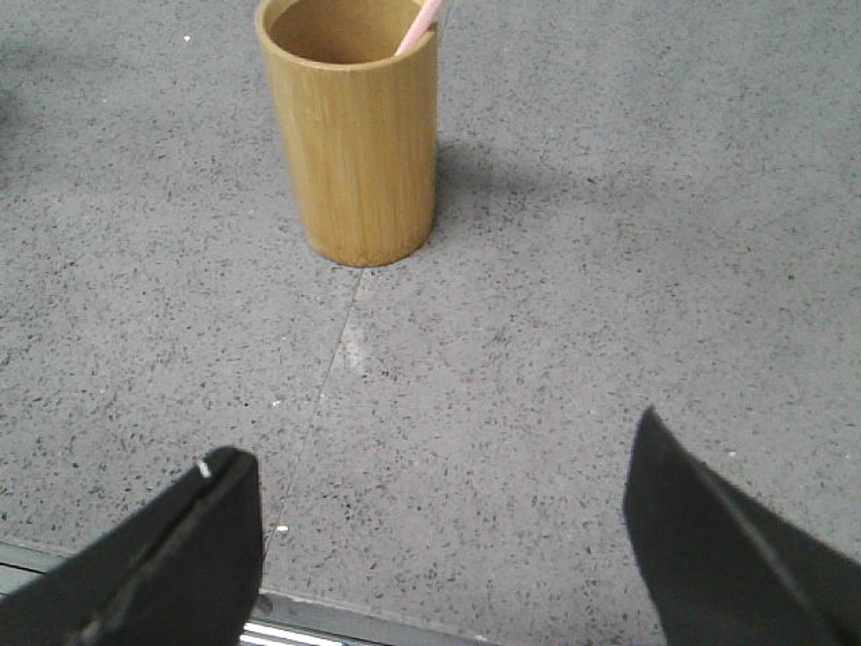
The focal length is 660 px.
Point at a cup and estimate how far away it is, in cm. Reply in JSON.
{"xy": [354, 104], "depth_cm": 28.9}
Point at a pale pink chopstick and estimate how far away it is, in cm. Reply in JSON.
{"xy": [417, 34], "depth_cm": 28.9}
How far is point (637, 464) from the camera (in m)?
0.108
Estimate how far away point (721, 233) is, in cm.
39.1
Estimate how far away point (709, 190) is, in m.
0.412
